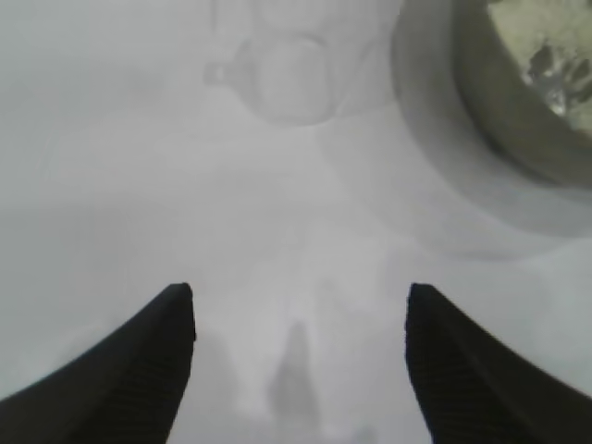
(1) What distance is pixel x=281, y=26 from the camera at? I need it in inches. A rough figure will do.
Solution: Around 12 in.
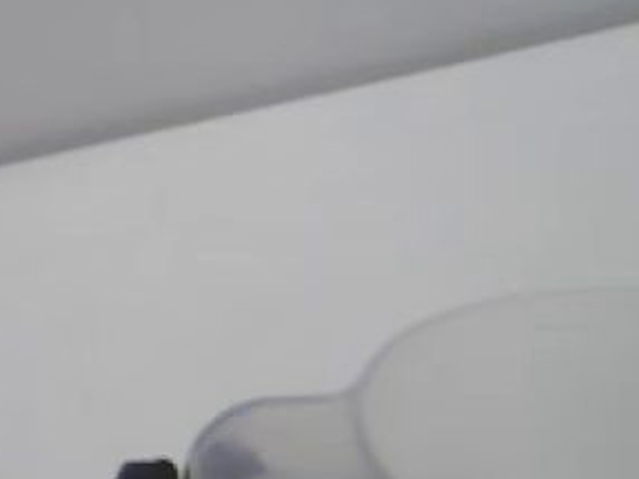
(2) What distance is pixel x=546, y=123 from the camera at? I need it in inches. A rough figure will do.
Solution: Around 13 in.
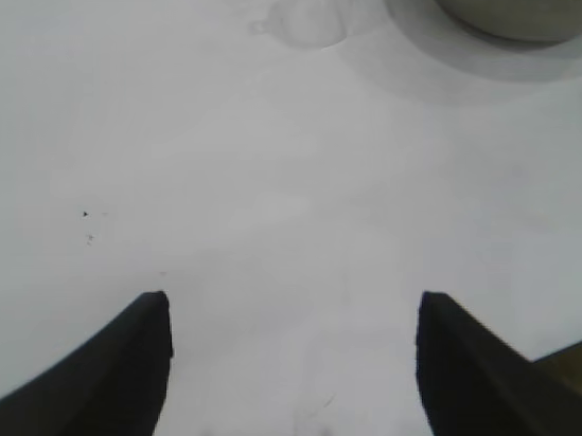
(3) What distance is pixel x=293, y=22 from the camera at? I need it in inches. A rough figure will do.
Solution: Around 18 in.
